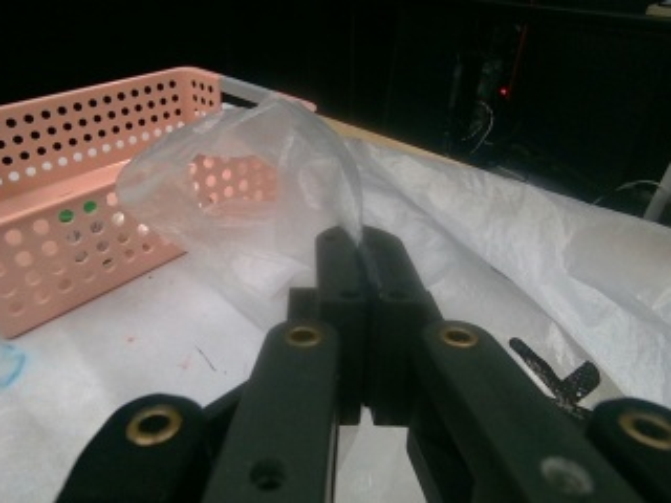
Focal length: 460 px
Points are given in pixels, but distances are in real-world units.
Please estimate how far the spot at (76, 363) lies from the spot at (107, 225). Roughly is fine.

3 inches

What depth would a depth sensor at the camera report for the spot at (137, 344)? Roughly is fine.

11 inches, roughly.

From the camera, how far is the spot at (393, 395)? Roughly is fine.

Roughly 3 inches.

